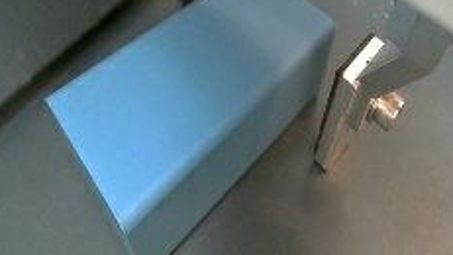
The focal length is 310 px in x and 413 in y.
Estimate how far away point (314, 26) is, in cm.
12.3
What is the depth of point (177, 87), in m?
0.10
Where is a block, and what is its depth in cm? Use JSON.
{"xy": [165, 124], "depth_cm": 9.7}
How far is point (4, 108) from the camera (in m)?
0.13
